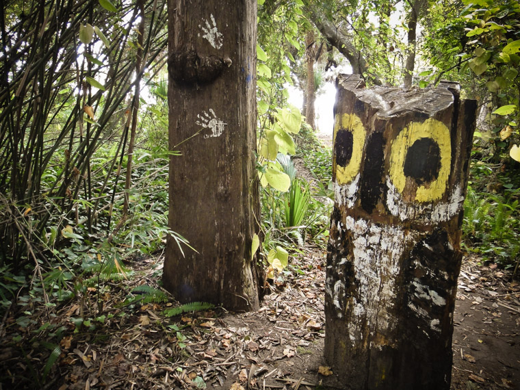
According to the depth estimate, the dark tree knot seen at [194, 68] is 160 cm from the camera.
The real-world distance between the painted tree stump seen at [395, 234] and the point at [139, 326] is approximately 120 cm.
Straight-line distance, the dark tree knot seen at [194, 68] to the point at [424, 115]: 98 cm.
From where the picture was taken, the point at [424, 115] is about 120 cm away.
